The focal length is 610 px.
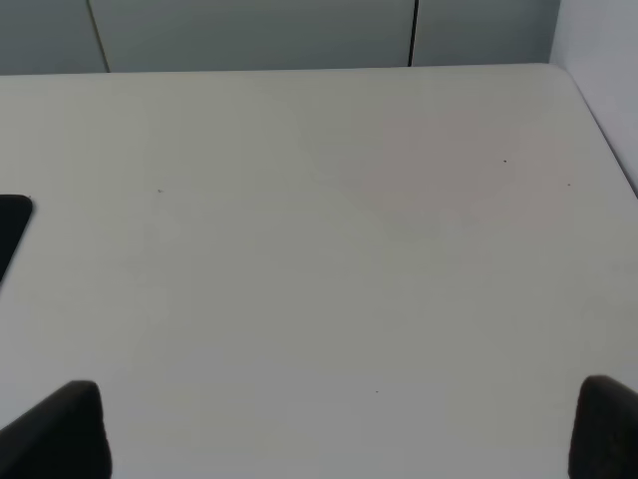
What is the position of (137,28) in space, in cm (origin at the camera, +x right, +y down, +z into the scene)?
(-22.4, -25.8, 74.6)

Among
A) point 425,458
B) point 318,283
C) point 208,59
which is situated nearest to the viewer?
point 425,458

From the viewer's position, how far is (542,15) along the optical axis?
73.8 centimetres

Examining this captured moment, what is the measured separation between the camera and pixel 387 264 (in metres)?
0.482

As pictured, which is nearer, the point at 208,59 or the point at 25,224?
the point at 25,224

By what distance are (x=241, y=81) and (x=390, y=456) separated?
1.450ft

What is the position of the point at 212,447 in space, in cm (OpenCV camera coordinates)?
(-6.7, 12.9, 38.0)

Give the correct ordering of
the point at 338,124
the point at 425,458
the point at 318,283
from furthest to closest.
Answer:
the point at 338,124
the point at 318,283
the point at 425,458

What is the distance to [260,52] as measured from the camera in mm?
769

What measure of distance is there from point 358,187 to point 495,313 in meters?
0.169

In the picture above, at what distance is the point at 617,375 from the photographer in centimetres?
41.7

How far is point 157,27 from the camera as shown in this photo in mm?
745

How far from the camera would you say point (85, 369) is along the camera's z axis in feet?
1.370

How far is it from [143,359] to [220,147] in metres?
0.238

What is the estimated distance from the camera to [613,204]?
1.743 feet

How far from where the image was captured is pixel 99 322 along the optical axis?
0.444 m

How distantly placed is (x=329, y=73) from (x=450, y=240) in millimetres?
275

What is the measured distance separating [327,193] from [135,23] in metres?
0.377

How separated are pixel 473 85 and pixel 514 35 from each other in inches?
5.80

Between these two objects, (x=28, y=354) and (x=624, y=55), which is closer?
(x=28, y=354)

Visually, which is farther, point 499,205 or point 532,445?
point 499,205

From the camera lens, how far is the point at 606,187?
54.6cm

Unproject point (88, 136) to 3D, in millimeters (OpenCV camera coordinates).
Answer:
(-227, -102, 596)
